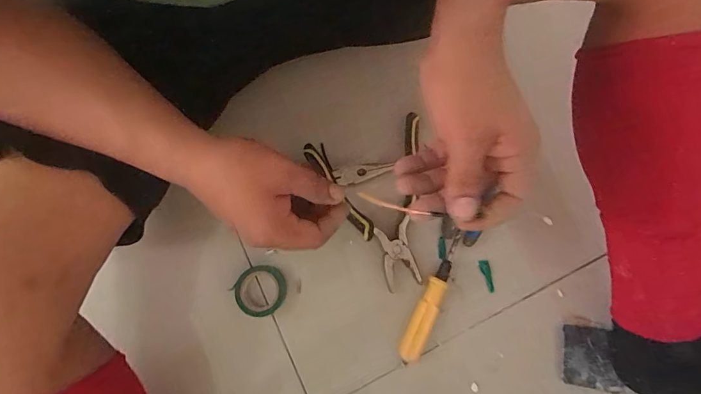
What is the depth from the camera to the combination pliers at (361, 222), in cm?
48.4
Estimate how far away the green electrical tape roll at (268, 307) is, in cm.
45.8
